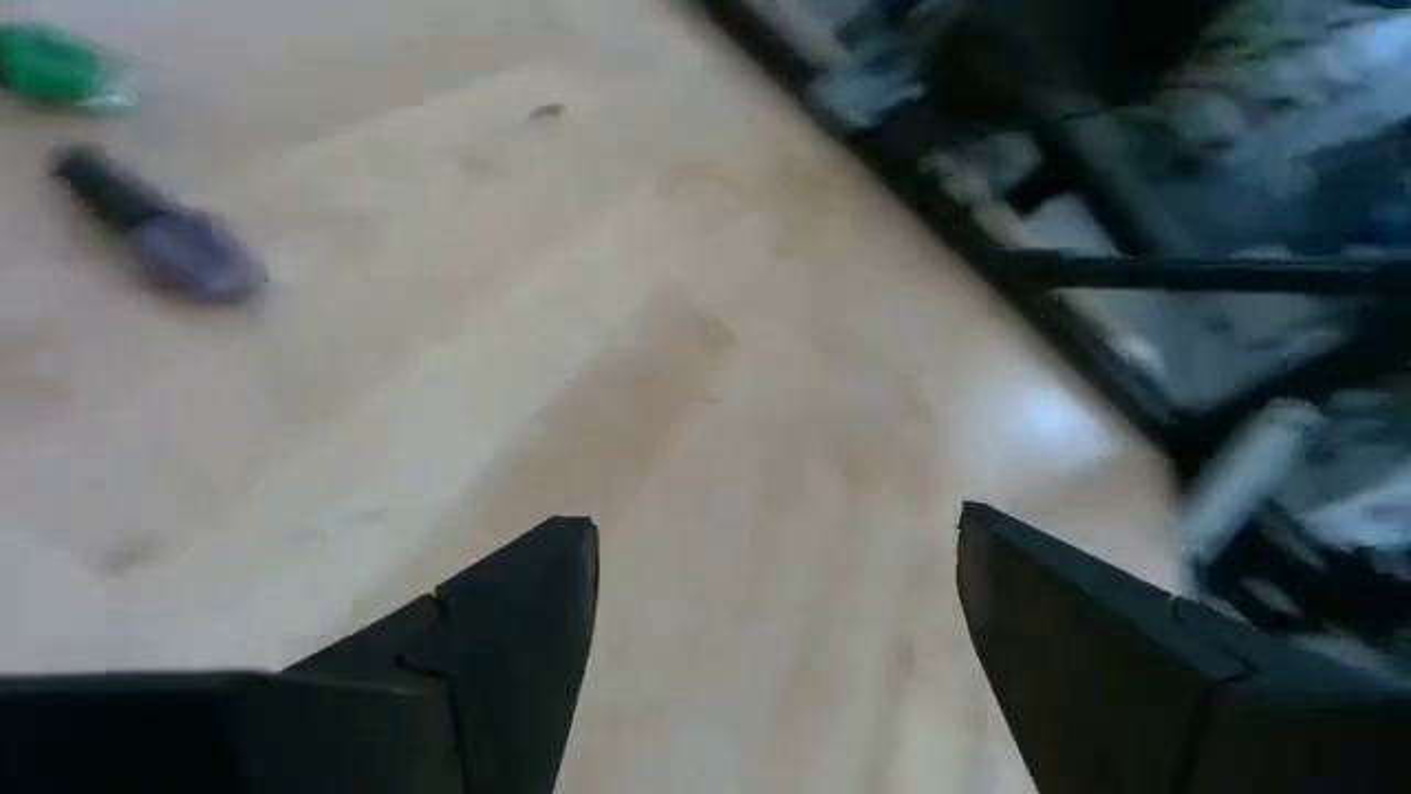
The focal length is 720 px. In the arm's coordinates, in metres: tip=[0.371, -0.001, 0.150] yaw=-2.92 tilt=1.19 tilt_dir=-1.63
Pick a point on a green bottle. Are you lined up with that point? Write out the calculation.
Green bottle: pixel (60, 73)
Spot straight below the gripper: (449, 769)
Gap right in the image ≈ -0.180 m
Gap up in the image ≈ 0.172 m
Image right, in the arm's axes = (cos(yaw), sin(yaw)) = (cos(-2.92), sin(-2.92)) = (-0.976, -0.220)
Image up, in the arm's axes = (-sin(yaw), cos(yaw)) = (0.220, -0.976)
Move = gap right · image right + gap up · image up = -0.180 · (-0.976, -0.220) + 0.172 · (0.220, -0.976) = (0.214, -0.128) m
Goal = tip + move = (0.371, -0.001) + (0.214, -0.128) = (0.585, -0.129) m
Distance to move = √(0.214² + (-0.128)²) = 0.249 m
Lined up (within 0.02 m)? 0.249 ≥ 0.02, so no
